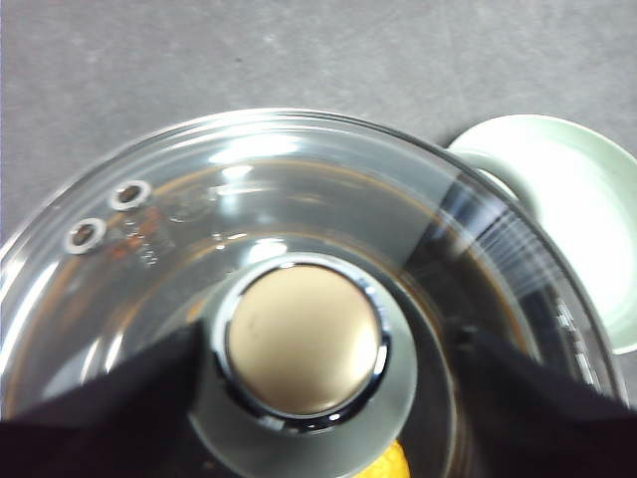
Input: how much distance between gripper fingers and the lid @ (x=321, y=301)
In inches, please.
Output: 0.6 inches.
